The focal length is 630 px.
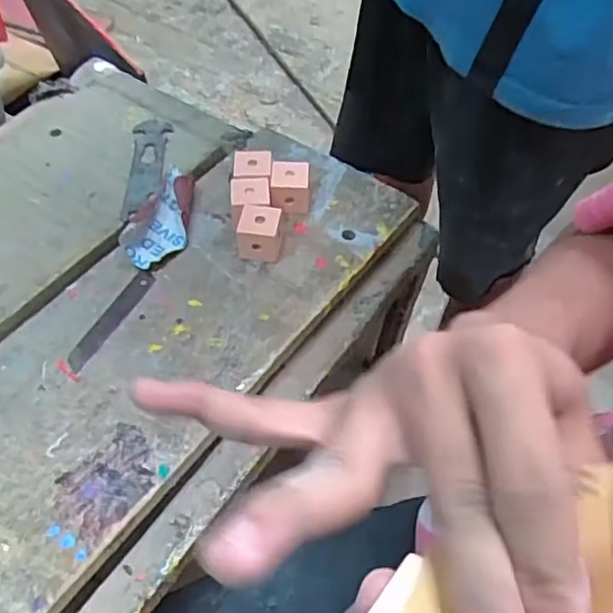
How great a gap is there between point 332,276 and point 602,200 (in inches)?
9.12

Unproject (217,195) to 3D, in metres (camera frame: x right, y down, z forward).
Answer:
(-0.078, -0.097, 0.568)

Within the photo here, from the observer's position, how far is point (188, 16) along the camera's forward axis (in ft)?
6.401

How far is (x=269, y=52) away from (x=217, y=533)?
6.282ft

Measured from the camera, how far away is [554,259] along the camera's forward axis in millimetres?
333

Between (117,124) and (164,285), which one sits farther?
(117,124)

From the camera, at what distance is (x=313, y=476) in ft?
0.499

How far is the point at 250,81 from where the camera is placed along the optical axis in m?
1.787

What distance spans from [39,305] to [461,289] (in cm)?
49.4

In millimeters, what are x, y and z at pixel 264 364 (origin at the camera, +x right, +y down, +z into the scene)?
(-31, 43, 462)

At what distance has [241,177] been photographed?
1.762ft

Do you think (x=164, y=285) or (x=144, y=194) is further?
(x=144, y=194)

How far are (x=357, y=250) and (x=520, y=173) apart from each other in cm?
18.6

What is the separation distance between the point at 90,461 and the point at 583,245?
330 millimetres

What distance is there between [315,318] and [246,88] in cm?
142.0

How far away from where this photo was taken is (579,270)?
0.314 m

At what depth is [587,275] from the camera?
30.9 centimetres

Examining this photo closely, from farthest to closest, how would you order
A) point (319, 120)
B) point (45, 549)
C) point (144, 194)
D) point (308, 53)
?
point (308, 53), point (319, 120), point (144, 194), point (45, 549)

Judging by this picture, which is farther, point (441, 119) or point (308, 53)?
point (308, 53)

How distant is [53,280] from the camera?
0.500m

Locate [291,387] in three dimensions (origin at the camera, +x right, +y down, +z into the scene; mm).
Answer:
(-11, 62, 480)

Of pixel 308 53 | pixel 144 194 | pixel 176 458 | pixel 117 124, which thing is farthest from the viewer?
pixel 308 53

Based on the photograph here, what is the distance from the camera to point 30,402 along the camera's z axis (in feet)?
1.453
